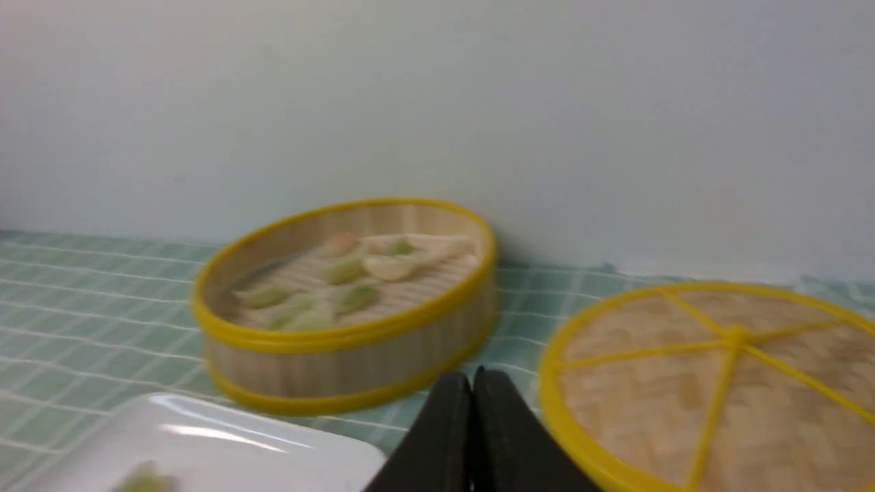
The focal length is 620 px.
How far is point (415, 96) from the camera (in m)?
0.574
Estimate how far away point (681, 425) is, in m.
0.366
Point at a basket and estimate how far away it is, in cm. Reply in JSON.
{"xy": [338, 370], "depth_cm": 42.6}
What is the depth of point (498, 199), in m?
0.602
